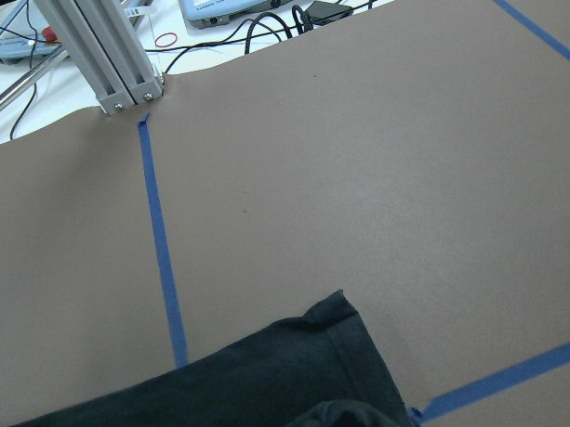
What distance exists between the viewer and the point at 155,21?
31.26 inches

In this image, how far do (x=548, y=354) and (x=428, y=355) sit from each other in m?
0.068

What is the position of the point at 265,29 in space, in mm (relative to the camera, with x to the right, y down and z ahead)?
(-32, -304, 709)

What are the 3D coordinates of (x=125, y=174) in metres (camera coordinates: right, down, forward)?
(-0.152, -0.037, 0.409)

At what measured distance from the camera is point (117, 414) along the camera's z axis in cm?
27.3

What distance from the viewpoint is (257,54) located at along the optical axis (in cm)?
48.4

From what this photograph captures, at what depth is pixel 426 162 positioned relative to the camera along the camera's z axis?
1.146 feet

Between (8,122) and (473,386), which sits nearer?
(473,386)

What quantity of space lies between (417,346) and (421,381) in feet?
0.070

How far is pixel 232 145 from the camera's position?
15.96 inches

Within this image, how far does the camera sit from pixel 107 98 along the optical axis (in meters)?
0.444

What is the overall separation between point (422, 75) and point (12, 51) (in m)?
0.731

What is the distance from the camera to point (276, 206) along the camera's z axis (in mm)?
353

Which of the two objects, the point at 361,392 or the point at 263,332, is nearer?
the point at 361,392

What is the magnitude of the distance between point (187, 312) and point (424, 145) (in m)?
0.233

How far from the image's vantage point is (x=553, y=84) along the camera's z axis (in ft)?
1.221

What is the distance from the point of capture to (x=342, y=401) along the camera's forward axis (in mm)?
251

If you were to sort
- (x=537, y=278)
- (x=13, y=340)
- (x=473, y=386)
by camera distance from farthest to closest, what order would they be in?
(x=13, y=340) → (x=537, y=278) → (x=473, y=386)

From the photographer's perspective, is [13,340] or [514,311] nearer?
[514,311]

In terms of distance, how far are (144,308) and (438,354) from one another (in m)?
0.207

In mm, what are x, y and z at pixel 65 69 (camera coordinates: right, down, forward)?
(-383, -252, 753)

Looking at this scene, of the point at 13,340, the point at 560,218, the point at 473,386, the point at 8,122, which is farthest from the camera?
the point at 8,122

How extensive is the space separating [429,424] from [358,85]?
0.304m
